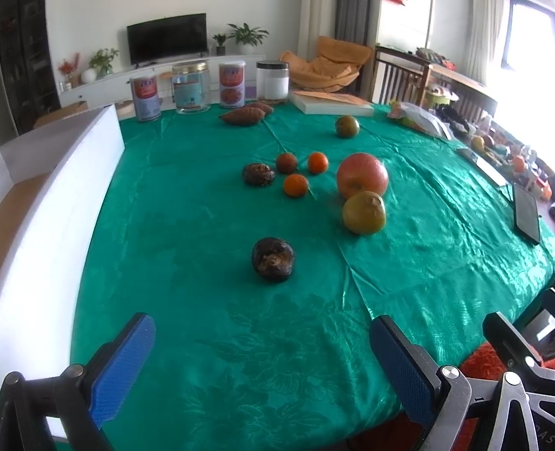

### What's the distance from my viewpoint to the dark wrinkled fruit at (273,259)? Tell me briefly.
Approximately 23.2 cm.

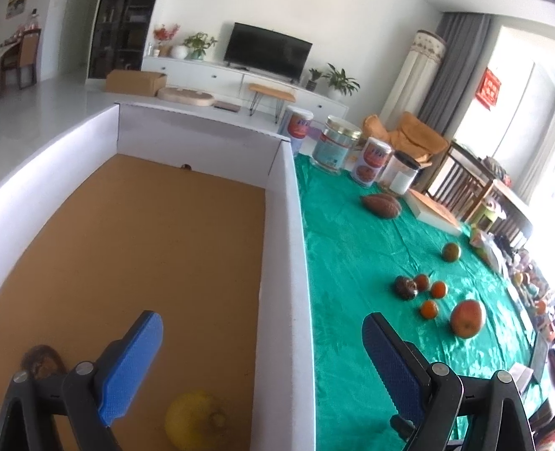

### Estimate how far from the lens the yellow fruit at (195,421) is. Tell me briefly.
Approximately 13.6 cm.

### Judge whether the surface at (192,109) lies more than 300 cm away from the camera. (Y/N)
N

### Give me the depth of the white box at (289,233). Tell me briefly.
Its depth is about 22.6 cm.

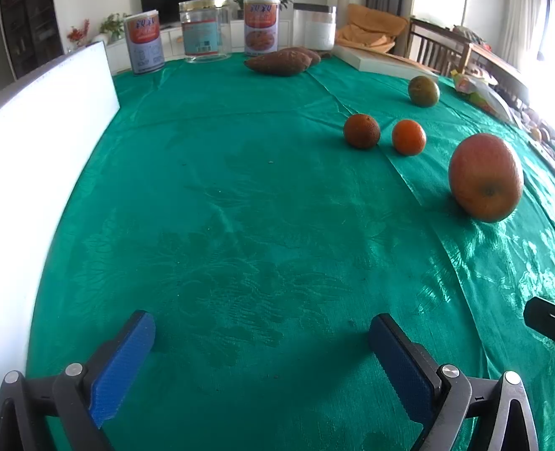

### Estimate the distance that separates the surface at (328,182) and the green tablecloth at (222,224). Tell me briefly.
About 7.9 cm, straight-line.

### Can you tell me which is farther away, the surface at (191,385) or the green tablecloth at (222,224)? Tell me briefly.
The green tablecloth at (222,224) is farther.

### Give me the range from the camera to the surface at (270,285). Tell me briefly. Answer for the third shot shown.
Roughly 12.5 cm from the viewpoint.

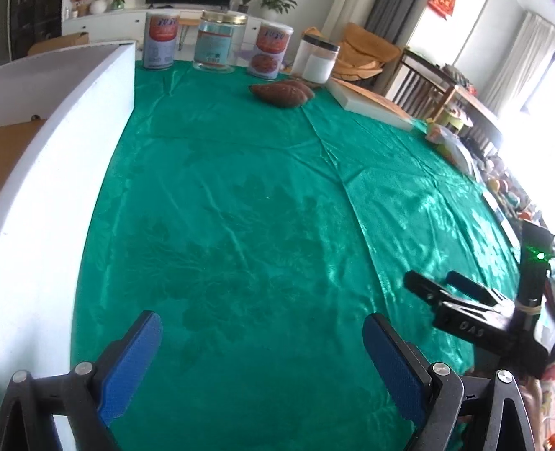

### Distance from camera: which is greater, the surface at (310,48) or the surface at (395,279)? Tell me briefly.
It's the surface at (310,48).

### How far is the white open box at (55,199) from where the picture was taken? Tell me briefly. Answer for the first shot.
About 18.3 cm from the camera.

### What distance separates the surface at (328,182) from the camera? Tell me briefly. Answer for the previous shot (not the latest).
17.7 cm.

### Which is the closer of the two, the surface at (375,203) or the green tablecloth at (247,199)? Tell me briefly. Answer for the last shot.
The green tablecloth at (247,199) is in front.

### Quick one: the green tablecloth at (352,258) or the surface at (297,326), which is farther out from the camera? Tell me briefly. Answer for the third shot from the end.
The more distant is the green tablecloth at (352,258).

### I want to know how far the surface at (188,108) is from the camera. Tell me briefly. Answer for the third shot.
Around 25.0 cm.

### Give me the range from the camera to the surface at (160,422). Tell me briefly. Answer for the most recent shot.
Its depth is about 11.3 cm.

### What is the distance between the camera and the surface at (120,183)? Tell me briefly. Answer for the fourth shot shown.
Roughly 21.3 cm.

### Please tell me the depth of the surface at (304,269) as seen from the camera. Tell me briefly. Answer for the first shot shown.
Roughly 25.3 cm from the viewpoint.

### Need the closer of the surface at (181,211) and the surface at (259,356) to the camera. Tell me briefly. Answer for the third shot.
The surface at (259,356) is the nearer one.

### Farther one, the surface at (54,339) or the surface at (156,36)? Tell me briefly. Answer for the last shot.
Farther: the surface at (156,36)

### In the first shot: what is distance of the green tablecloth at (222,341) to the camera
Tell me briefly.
Estimated at 19.3 cm.

